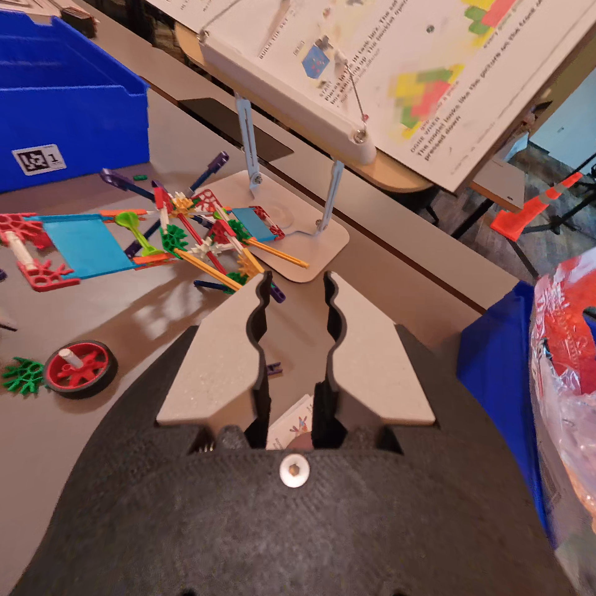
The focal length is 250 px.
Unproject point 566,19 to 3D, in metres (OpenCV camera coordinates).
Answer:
(0.204, -0.211, 0.190)

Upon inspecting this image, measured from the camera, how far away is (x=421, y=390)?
7.0 cm

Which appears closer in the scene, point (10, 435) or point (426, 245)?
point (10, 435)

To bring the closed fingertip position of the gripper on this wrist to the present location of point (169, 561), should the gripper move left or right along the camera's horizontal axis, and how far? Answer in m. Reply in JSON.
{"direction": "left", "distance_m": 0.020}

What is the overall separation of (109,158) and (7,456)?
353 millimetres

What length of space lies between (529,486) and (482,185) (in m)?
1.57

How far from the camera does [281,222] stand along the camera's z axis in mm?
383

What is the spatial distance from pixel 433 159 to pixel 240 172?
1.079 ft

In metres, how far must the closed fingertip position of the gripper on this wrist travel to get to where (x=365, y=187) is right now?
0.48

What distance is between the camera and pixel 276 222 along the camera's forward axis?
379 mm

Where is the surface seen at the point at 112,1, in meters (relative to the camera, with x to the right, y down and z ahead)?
(-1.317, -2.110, 1.779)

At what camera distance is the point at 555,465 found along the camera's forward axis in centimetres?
14.2

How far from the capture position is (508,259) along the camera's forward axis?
238.2 centimetres

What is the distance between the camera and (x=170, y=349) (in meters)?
0.08

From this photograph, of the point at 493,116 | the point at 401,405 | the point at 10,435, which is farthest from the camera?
the point at 493,116

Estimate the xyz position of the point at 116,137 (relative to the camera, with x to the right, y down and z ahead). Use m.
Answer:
(-0.241, -0.213, 0.332)

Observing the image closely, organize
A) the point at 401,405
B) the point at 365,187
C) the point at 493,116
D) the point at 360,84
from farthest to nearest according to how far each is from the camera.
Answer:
the point at 365,187 → the point at 360,84 → the point at 493,116 → the point at 401,405

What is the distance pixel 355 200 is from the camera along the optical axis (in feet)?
1.65

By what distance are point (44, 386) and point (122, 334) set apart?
0.205 feet

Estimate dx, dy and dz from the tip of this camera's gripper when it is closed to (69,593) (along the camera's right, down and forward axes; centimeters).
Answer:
(-3.3, 5.7, -11.7)

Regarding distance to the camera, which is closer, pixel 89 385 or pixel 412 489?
pixel 412 489

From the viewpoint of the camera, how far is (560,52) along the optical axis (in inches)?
7.48

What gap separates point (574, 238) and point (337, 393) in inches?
189.92

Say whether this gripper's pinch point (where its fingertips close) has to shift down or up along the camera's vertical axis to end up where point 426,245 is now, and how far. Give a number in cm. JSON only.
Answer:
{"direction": "up", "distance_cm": 8.6}

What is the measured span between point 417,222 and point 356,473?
22.20 inches

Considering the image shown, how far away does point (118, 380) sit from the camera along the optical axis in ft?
0.70

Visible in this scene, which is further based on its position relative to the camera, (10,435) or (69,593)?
(10,435)
